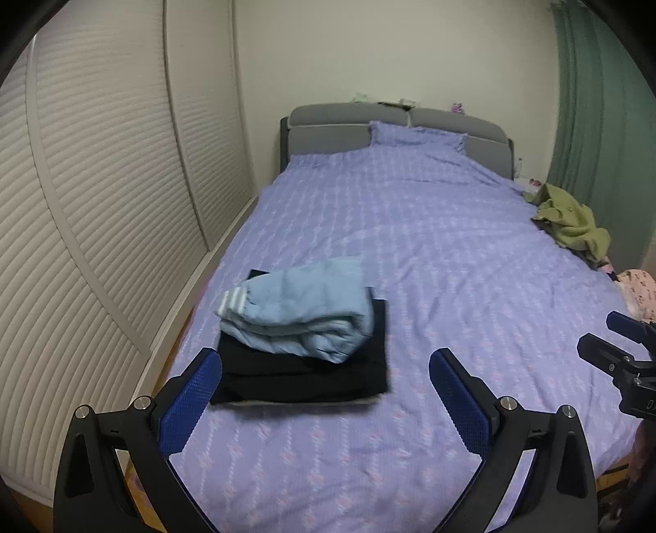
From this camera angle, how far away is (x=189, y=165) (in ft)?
4.174

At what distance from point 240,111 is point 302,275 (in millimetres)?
2093

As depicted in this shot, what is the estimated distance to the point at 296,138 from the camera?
5.409 ft

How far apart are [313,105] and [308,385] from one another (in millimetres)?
1966

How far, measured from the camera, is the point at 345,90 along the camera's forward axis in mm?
1615

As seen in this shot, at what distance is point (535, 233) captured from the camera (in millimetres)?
855

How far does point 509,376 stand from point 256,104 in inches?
94.24

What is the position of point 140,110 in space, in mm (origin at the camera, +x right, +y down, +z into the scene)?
(-890, -810, 756)

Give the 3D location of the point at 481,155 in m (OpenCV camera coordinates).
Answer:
(1.183, -0.930, 1.463)

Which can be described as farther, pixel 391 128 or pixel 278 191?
pixel 391 128

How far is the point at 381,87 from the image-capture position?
156.0cm

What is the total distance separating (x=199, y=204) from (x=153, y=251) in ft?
1.713

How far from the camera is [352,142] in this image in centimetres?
158.3

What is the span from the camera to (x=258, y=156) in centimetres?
207.3

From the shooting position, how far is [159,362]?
103.2 cm

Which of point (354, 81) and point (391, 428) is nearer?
point (391, 428)

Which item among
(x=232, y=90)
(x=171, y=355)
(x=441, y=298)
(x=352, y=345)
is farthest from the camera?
(x=232, y=90)

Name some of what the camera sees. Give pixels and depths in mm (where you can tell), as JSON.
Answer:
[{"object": "pink patterned cloth", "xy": [639, 291]}, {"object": "green curtain", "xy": [586, 102]}, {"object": "grey headboard", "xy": [328, 130], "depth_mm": 1592}, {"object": "purple pillow", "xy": [418, 135], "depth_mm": 1473}, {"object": "purple bed", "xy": [430, 254], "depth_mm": 734}, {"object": "crumpled olive-green garment", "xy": [569, 222]}]
